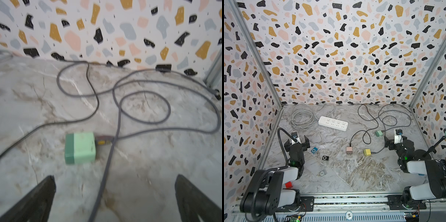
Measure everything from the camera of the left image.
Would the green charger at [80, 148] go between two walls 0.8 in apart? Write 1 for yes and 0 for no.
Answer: 0
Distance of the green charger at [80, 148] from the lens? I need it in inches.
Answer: ~7.2 in
